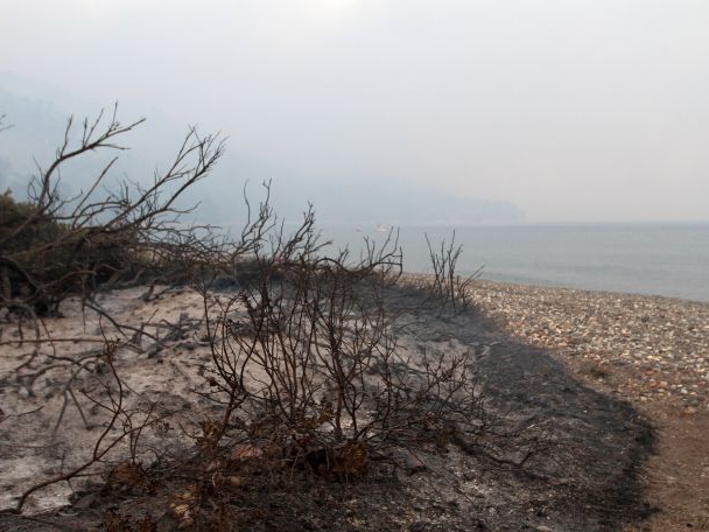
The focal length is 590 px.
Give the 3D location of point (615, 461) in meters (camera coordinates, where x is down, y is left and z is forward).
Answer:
(1.89, -2.52, 5.67)

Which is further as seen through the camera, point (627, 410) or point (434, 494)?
point (627, 410)

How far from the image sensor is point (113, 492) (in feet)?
13.4

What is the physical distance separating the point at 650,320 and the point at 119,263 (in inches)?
423

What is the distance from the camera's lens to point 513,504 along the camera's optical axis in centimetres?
465

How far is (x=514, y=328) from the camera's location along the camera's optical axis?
11.3 m

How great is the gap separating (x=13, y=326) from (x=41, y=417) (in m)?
3.79

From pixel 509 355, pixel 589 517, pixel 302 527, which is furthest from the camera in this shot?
pixel 509 355

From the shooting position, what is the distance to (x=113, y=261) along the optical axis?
1134 centimetres

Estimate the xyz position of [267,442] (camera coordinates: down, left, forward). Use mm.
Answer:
(1330, 653, 4437)

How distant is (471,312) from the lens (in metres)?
12.5

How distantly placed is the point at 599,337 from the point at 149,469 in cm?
842

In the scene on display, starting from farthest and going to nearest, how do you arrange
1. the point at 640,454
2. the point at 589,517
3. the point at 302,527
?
the point at 640,454, the point at 589,517, the point at 302,527

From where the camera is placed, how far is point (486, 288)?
17753 mm

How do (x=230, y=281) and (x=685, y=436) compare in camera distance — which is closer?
(x=685, y=436)

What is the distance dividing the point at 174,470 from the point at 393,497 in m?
1.61

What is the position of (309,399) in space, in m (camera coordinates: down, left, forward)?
(1.02, 0.34, 4.49)

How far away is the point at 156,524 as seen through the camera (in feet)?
11.6

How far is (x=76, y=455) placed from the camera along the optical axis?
4.84 meters

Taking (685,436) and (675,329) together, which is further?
(675,329)

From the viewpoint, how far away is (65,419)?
5.37m

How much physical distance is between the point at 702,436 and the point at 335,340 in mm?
4589

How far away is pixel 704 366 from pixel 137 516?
817 cm
